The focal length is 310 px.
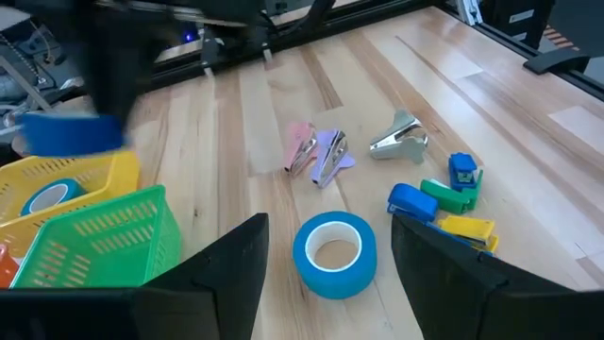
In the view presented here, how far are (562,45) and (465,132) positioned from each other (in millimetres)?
2031

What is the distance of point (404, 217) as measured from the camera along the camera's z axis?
0.102 meters

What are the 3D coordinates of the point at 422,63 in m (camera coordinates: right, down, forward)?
(0.161, -0.149, 0.415)

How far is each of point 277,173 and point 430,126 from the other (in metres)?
0.172

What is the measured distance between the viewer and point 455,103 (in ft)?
1.130

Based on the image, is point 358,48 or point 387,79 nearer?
point 387,79

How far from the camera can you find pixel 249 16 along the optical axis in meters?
0.189

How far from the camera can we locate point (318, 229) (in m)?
0.241

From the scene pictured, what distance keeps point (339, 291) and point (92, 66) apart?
218mm

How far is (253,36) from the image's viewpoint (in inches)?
20.87

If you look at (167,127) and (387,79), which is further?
(167,127)

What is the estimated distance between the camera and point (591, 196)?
234 millimetres

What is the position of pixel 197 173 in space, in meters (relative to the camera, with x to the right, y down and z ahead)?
(-0.125, 0.001, 0.358)

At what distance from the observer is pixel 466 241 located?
0.213 metres

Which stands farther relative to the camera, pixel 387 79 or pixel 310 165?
pixel 387 79

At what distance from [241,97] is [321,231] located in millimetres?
288

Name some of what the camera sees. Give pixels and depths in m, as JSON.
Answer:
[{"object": "loose roll", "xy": [334, 250], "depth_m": 0.251}]

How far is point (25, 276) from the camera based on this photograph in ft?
0.758
